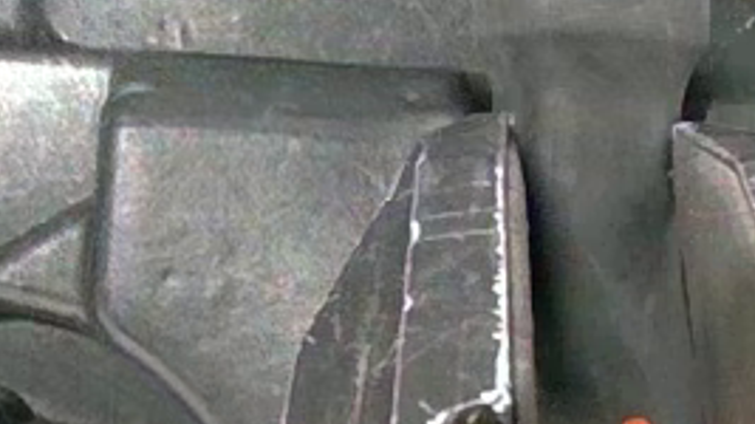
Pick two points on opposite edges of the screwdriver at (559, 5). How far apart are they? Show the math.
Actual span ≈ 2.2 cm
Edges: (473, 6), (708, 5)
Apparent span = √((708 − 473)² + (6 − 5)²) = 235 px
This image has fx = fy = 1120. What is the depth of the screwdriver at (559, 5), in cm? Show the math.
Depth = focal length × actual span / apparent span = 1120 × 2.2 / 235 = 10.5 cm
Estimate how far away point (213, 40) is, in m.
0.119
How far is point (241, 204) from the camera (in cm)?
9.9
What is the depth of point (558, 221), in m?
0.099
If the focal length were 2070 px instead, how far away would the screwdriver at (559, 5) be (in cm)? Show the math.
Depth = focal length × actual span / apparent span = 2070 × 2.2 / 235 = 19.4 cm
